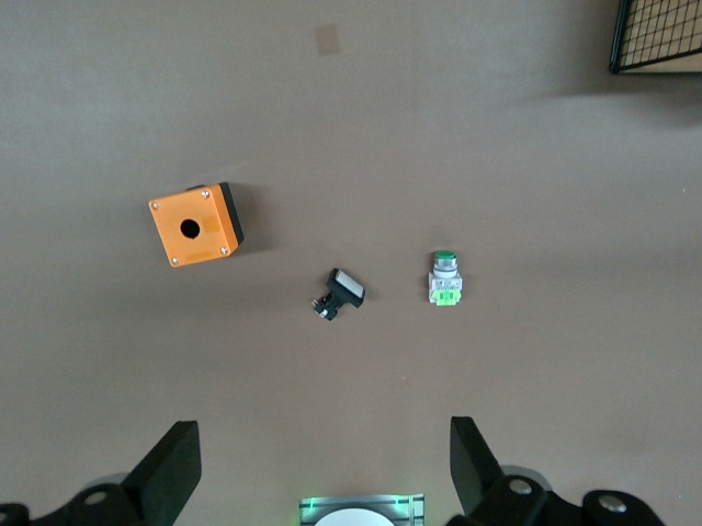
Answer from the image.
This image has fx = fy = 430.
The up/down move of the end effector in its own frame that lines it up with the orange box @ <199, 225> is 82 millimetres up.
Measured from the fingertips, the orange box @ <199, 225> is 357 millimetres away.
